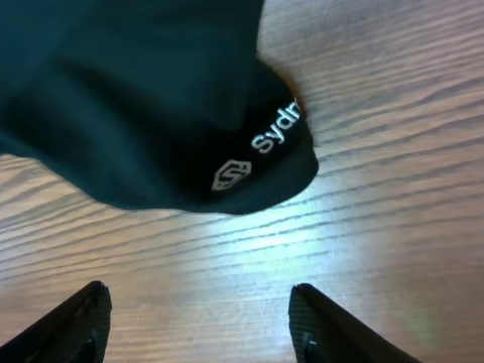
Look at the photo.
### Should the black fabric at (117,89) go left or right, in this view, to end up in line with the gripper?
Options: right | left
right

### Would the gripper miss the white logo at (234,170) by more than 46 millimetres if it went straight ahead?
Options: Yes | No
No

### To get the white logo at (234,170) onto the black fabric at (117,89), is the required image direction down or up?
Options: up | down
up

### So if the arm pushes the gripper 200 millimetres forward, do the fingertips end up past the black fabric at (117,89) or not?
Options: Yes | No
Yes

